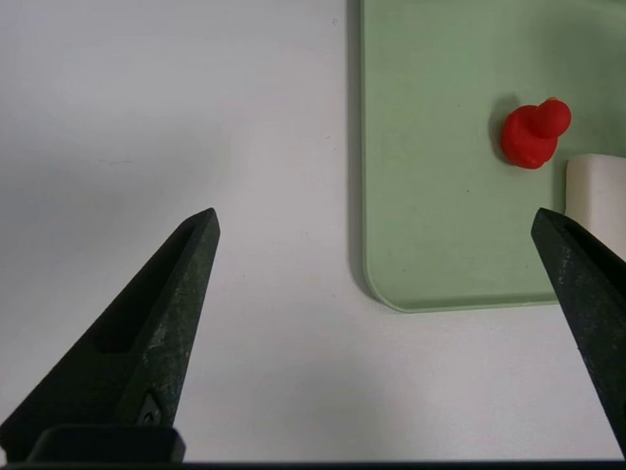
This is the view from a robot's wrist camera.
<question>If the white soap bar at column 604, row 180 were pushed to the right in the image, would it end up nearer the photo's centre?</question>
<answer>no</answer>
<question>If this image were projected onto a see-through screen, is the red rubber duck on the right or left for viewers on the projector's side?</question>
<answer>right</answer>
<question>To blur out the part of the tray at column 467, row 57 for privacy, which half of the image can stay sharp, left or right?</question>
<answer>left</answer>
